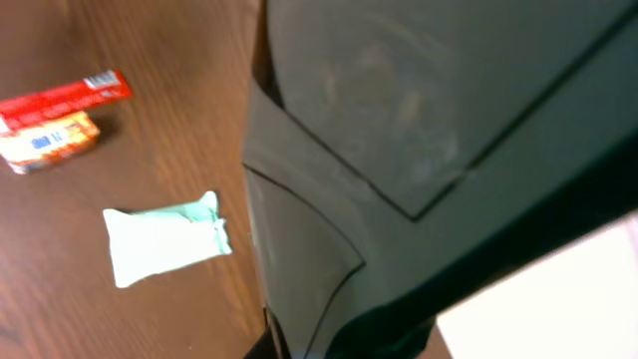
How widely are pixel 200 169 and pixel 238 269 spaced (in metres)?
0.149

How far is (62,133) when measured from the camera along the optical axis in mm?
308

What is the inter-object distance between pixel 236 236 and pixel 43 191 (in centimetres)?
22.2

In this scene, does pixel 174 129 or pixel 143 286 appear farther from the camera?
pixel 174 129

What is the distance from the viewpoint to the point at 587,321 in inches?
19.38

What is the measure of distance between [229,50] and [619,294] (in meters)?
0.664

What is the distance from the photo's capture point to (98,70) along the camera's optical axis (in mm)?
381

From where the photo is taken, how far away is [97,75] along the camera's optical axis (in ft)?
1.241

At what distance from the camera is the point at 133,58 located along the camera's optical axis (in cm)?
40.7

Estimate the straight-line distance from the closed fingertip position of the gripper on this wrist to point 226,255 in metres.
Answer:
0.375

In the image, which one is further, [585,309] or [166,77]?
[585,309]

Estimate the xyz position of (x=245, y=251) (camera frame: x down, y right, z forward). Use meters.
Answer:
(0.105, -0.100, 0.461)

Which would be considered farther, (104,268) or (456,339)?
(456,339)

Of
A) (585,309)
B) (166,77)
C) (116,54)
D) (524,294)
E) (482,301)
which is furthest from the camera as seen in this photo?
(482,301)

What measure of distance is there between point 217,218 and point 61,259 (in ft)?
0.563

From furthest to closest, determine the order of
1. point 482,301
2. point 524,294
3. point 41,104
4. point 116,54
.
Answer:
point 482,301
point 524,294
point 116,54
point 41,104

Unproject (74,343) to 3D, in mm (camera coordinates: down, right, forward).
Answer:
(170, -249, 330)

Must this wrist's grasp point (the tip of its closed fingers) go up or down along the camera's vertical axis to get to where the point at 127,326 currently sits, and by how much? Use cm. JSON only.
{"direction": "down", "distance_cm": 13.2}

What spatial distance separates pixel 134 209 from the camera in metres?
0.382

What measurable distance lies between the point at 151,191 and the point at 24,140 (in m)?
0.133

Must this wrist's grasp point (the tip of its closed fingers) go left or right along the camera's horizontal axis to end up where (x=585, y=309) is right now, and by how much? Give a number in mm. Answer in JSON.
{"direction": "right", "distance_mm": 408}

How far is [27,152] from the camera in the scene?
29.1 centimetres

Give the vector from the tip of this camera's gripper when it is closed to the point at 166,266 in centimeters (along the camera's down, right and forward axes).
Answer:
(7.4, -18.2, 30.0)

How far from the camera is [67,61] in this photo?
0.363m

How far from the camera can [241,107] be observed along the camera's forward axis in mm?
492

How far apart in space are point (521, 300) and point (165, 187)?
59.0 cm

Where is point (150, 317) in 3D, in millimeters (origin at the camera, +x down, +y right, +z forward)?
(163, -194, 375)
